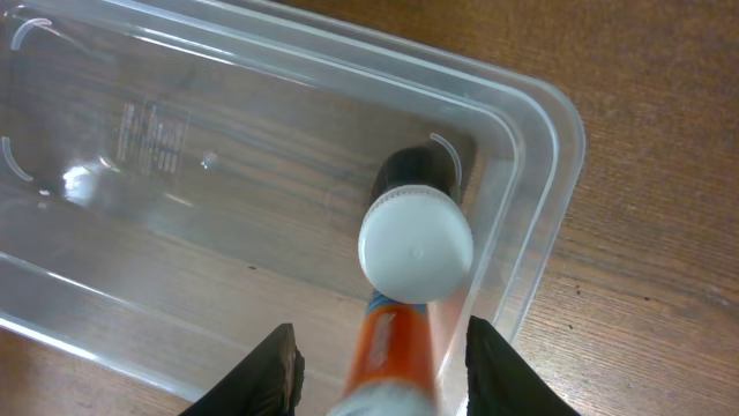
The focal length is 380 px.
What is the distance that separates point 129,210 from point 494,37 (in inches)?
9.40

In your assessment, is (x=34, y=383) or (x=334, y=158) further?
(x=34, y=383)

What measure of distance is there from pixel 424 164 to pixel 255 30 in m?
0.135

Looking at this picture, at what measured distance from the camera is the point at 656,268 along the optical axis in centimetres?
19.7

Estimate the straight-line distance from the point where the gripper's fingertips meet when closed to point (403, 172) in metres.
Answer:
0.063

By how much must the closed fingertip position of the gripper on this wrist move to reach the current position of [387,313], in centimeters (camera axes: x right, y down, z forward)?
(0.6, -0.6, 0.8)

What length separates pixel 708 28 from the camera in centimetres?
17.9

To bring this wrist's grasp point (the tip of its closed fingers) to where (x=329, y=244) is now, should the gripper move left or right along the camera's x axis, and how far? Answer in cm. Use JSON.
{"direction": "left", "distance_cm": 2.1}

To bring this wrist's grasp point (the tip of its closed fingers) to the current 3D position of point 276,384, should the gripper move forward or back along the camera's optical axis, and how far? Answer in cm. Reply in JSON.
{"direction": "back", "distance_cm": 1.9}

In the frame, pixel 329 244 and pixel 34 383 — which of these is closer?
pixel 329 244

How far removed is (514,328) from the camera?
0.212m

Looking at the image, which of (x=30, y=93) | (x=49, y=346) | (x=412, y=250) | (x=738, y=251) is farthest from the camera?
(x=49, y=346)

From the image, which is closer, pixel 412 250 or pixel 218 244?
pixel 412 250

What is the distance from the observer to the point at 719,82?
0.594ft

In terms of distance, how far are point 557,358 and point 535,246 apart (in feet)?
0.218

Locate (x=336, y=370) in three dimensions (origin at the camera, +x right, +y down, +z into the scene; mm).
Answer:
(-18, 101, 231)

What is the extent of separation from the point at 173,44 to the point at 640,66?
253mm

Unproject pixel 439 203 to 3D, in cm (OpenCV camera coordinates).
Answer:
(1.8, -0.1, 9.4)

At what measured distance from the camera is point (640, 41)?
0.602 ft

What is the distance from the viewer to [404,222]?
0.310ft

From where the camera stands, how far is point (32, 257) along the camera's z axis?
25.2 centimetres

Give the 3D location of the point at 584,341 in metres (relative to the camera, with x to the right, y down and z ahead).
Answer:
(0.122, 0.075, 0.207)

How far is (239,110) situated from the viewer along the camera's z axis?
21.7 cm

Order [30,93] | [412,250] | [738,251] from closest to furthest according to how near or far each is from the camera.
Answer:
[412,250], [738,251], [30,93]

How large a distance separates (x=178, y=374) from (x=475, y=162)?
234mm

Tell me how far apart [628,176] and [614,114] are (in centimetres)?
3.3

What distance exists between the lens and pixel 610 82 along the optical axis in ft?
0.617
